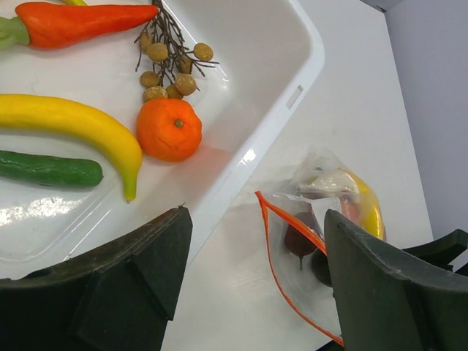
### To set a sponge in the opposite half of the image from the cucumber at (25, 167), should the robot put it in the left or right half?
A. right
B. left
A.

### Would shifting the gripper slightly rightward, as seen by the camera, bring it nearer to the red chili at (83, 23)?
A. no
B. yes
A.

